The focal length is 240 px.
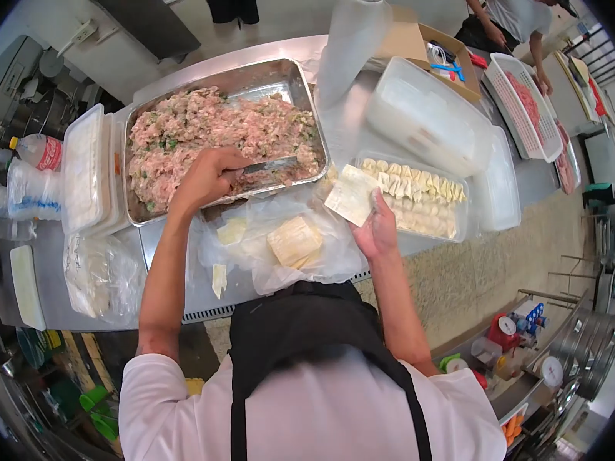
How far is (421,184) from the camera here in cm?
51.0

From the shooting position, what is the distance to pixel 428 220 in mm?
519

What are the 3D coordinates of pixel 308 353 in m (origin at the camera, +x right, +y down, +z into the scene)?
(0.001, 0.147, 0.257)

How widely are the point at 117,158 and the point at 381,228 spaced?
0.643 meters

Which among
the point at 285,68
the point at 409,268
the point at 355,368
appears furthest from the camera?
the point at 409,268

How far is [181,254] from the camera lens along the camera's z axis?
12.64 inches

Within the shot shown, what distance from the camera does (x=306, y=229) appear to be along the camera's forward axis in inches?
19.36

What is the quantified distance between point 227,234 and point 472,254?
1834 mm

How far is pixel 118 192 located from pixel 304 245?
1.604ft

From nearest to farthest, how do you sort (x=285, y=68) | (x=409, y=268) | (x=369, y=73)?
(x=285, y=68), (x=369, y=73), (x=409, y=268)

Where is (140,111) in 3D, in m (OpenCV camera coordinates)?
(-0.446, -0.320, 0.456)

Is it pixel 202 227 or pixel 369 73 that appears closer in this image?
pixel 202 227

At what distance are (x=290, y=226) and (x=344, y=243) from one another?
0.118 metres

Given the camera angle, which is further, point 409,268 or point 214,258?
point 409,268

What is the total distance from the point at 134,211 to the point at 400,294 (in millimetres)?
608

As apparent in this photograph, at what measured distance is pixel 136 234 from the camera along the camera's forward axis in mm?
512

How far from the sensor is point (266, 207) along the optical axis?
51.1 cm

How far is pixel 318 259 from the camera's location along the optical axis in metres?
0.496

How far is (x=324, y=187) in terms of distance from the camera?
50.6 cm

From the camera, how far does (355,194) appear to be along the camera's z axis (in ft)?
1.332

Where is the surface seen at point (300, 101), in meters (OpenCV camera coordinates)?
(-0.015, -0.304, 0.500)

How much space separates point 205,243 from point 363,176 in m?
0.370
